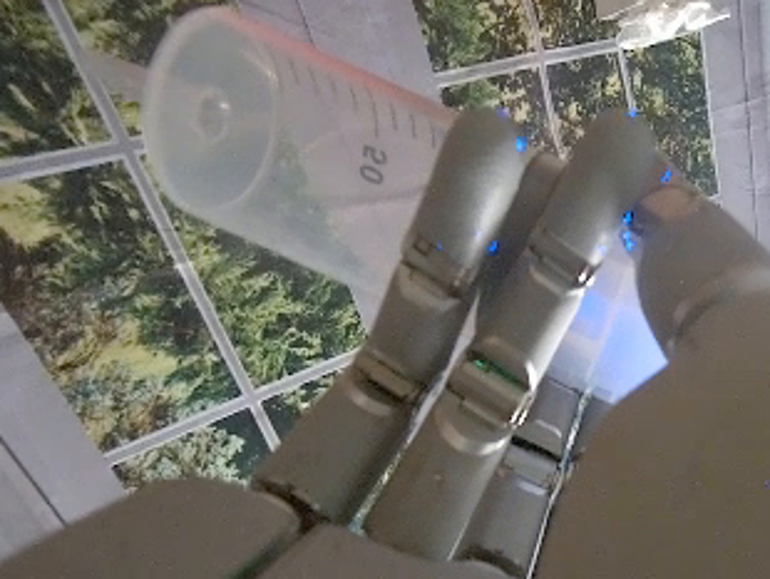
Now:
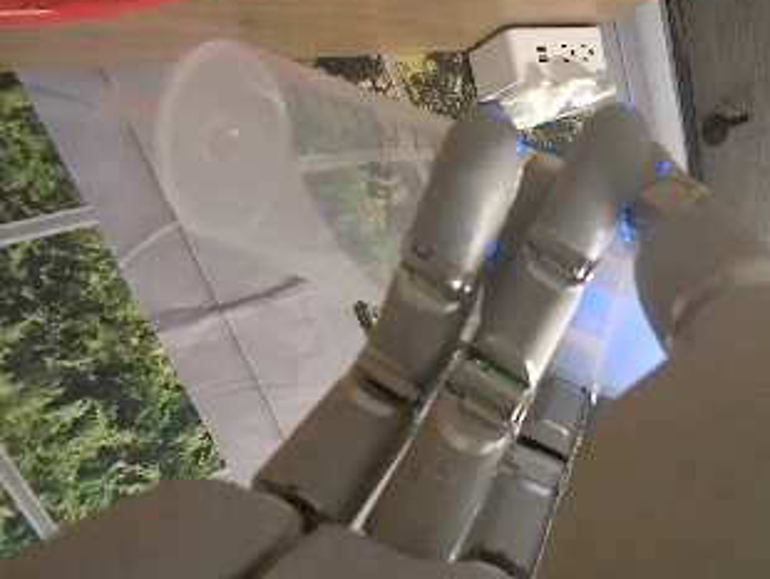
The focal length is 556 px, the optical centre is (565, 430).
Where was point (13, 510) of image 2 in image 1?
[218, 356]
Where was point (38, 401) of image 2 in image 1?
[237, 270]
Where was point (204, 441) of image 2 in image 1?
[354, 318]
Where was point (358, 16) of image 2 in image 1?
out of view
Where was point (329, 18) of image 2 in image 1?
out of view
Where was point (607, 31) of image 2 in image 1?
out of view
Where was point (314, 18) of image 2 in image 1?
out of view
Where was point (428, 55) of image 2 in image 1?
out of view
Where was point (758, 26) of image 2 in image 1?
out of view
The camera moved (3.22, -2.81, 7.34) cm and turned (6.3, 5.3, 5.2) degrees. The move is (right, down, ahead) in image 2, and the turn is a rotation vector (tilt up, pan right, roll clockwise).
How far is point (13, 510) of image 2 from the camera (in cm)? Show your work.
Same point in image 1: (218, 356)
Lens distortion: small
With the camera's turn undone = (218, 356) rotated by (-6.3, -5.3, -5.2) degrees = (141, 451)
Parallax in x = 141 - 13 = 128 px
Pixels from centre = 141 - 565 = -424 px
Depth = (focal length * move right - pixels from centre * move ahead) / parallax = (556 * 3.22 - (-424) * 7.34) / 128 = (1790.32 - (-3112.16)) / 128 = 4902.48 / 128 = 38.3 cm
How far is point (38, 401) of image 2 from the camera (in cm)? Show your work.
Same point in image 1: (237, 270)
Lens distortion: small, but non-square pixels can throw off triangulation
Depth ≈ 38.1 cm
